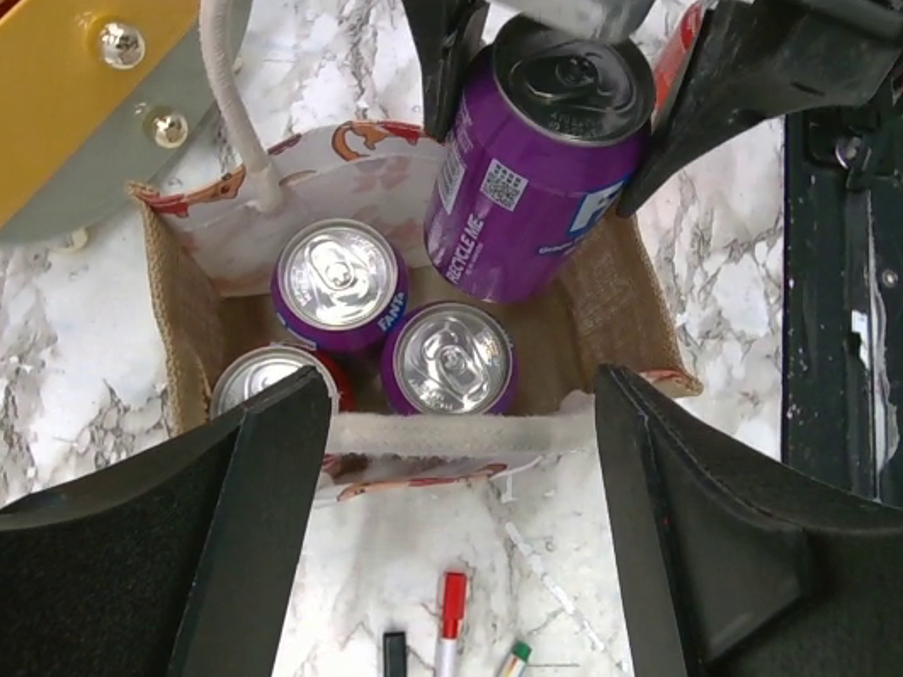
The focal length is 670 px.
The purple beverage can @ column 548, row 136 right of the gripper?
A. Yes
B. No
Answer:
A.
If the hand keeps moving straight where it points, how far until the fingertips are level with the purple beverage can @ column 548, row 136?
A. 0.081m
B. 0.050m
C. 0.031m
D. 0.131m
Answer:
A.
Along the approach direction, how far is the canvas bag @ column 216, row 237 past the fingertips?
A. 0.064m
B. 0.139m
Answer:
B.
